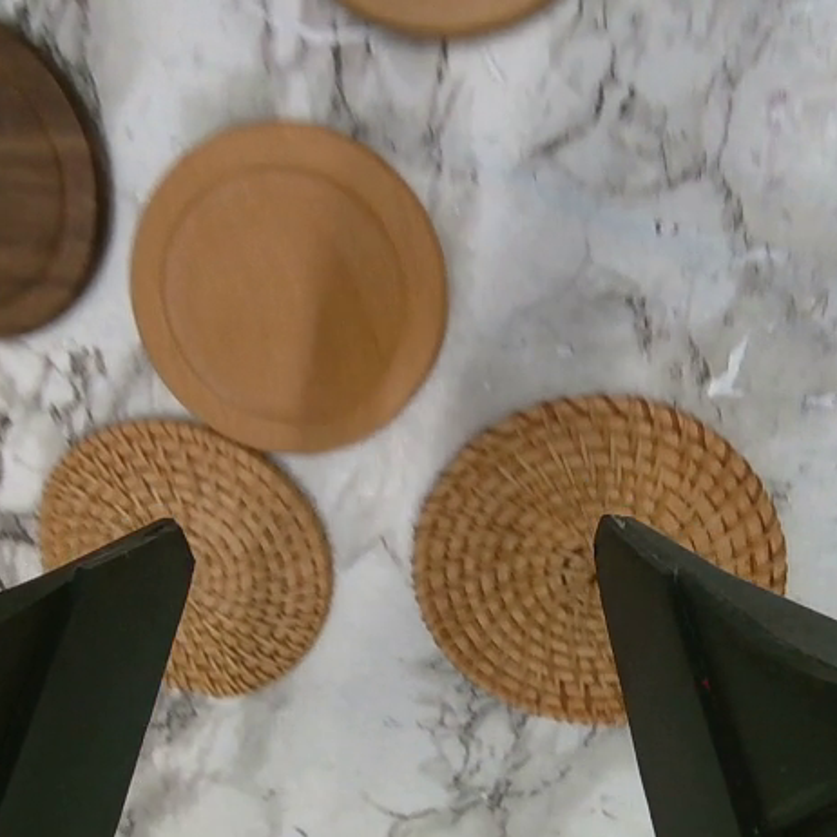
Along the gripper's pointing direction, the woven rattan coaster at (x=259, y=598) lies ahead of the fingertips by 28 mm.
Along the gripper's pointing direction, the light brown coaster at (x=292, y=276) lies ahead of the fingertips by 77 mm.
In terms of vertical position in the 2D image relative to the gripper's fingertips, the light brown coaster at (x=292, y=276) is further up.
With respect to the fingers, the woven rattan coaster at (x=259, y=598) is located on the left.
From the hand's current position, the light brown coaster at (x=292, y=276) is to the left.
